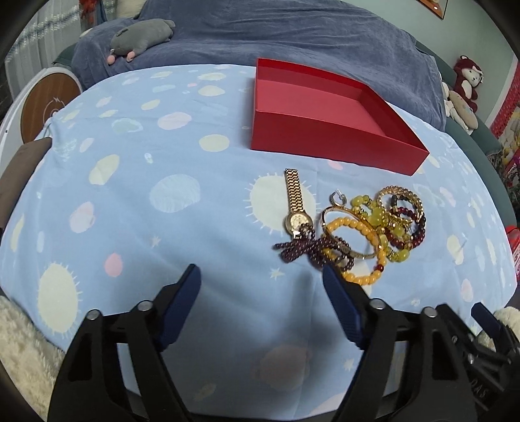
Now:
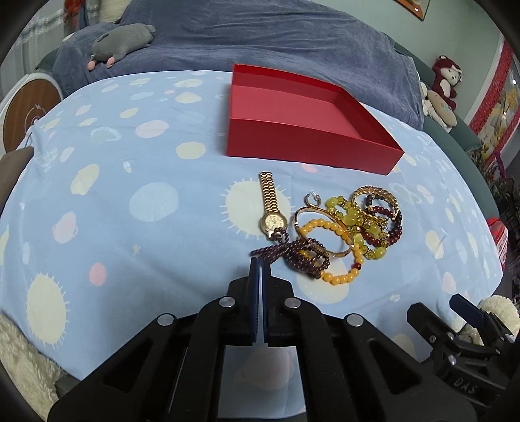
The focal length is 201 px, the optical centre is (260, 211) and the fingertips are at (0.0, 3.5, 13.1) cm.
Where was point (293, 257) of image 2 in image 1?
[317, 254]
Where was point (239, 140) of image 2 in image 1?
[264, 134]
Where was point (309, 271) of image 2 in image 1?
[332, 271]
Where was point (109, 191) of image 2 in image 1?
[129, 182]
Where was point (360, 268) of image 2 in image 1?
[382, 270]
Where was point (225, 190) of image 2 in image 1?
[249, 184]
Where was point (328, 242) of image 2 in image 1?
[354, 242]
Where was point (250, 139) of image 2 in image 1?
[276, 133]
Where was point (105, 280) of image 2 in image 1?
[121, 271]
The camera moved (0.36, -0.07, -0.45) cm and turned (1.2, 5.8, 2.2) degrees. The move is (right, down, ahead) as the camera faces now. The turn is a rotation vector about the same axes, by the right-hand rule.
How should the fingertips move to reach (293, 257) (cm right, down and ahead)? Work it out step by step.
In image 1: (317, 254)
Lens distortion: small
With the camera's turn undone = (317, 254) rotated by (-1.2, -5.8, -2.2) degrees = (297, 256)
Disparity in x = 297 - 293 = 4 px, too small to triangulate
Depth by eye ~ 15.1 cm
Right of the camera = (x - centre x) * depth / focal length = (293 - 260) * 15.1 / 201 = 2.5 cm
Down from the camera = (y - centre y) * depth / focal length = (257 - 211) * 15.1 / 201 = 3.5 cm
From the fingertips = (right, down, depth) - fingertips = (2.5, 3.5, 15.1) - (0.0, 3.5, 13.1) = (2.5, 0.0, 2.0) cm
Between the fingers? no
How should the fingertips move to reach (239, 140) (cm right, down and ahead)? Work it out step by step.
In image 1: (264, 134)
Lens distortion: small
With the camera's turn undone = (264, 134) rotated by (-1.2, -5.8, -2.2) degrees = (241, 139)
Disparity in x = 241 - 239 = 2 px, too small to triangulate
Depth by eye ~ 19.6 cm
Right of the camera ~ -2.1 cm
Down from the camera ~ -7.2 cm
From the fingertips = (right, down, depth) - fingertips = (-2.1, -7.2, 19.6) - (0.0, 3.5, 13.1) = (-2.1, -10.7, 6.5) cm
Between the fingers? no
